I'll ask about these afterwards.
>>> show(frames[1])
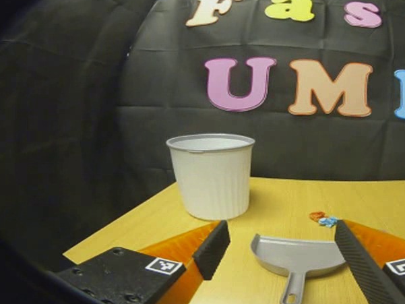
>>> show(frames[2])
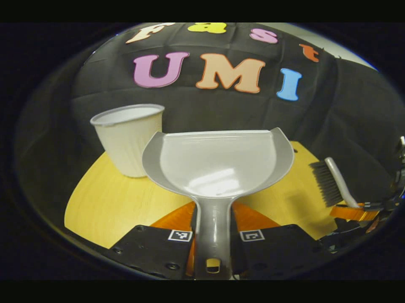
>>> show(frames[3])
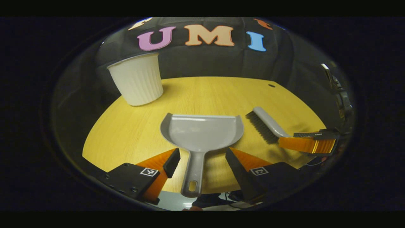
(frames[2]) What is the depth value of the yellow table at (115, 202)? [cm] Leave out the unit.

23.8

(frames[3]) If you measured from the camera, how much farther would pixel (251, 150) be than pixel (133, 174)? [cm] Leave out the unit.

12.5

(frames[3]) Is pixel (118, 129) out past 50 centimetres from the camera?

no

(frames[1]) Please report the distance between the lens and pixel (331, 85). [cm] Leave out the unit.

57.5

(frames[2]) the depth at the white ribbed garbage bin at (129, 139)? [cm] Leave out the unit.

24.1

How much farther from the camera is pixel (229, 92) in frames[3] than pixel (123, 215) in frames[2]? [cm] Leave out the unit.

17.7

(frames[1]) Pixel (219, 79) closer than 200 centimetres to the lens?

yes

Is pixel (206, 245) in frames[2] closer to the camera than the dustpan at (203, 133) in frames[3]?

yes

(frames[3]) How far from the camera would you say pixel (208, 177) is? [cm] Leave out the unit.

14.7

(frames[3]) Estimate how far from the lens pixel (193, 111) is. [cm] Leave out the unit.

29.4

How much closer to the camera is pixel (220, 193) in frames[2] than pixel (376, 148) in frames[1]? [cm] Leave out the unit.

40.9

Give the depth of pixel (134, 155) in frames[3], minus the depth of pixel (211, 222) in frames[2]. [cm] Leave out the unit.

7.6

